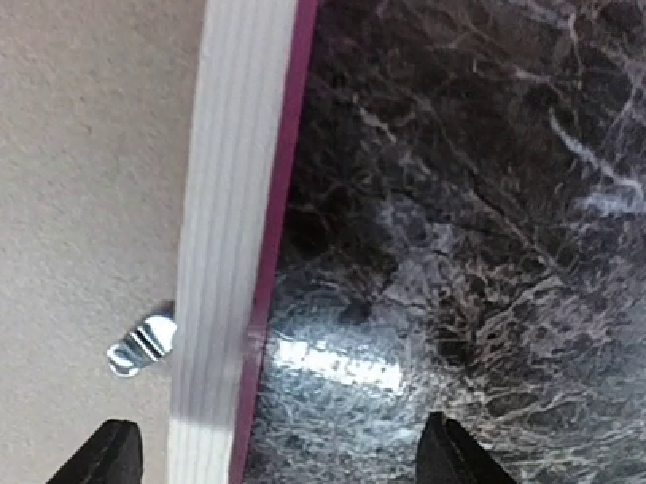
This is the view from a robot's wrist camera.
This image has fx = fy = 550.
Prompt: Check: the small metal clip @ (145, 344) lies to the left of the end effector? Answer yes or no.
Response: yes

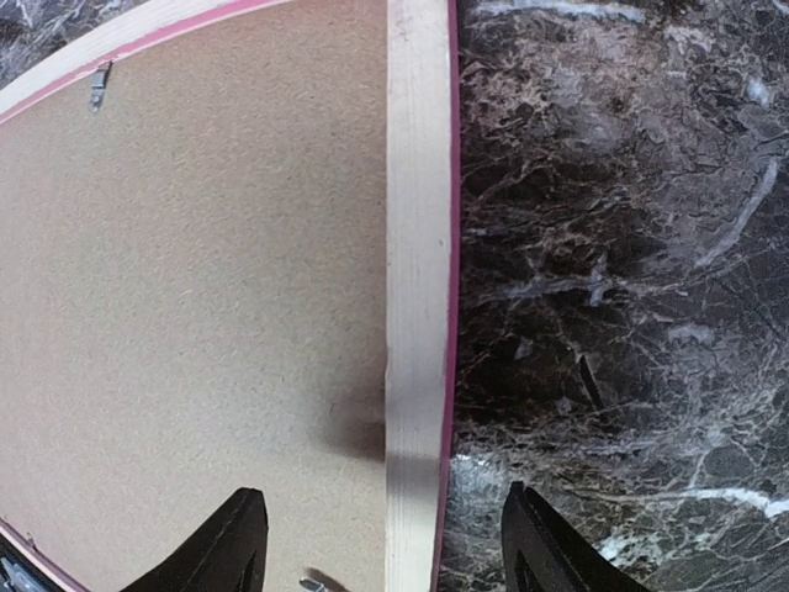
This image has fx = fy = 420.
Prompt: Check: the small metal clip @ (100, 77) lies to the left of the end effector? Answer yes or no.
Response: yes

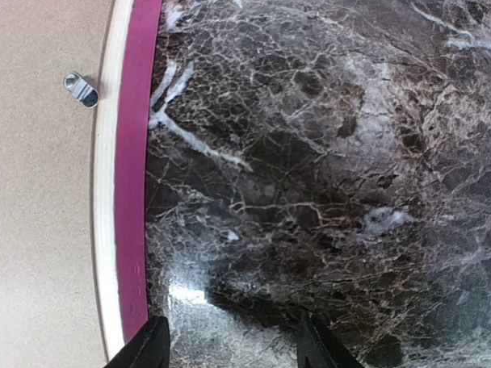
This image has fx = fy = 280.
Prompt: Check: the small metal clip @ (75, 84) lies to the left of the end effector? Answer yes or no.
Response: yes

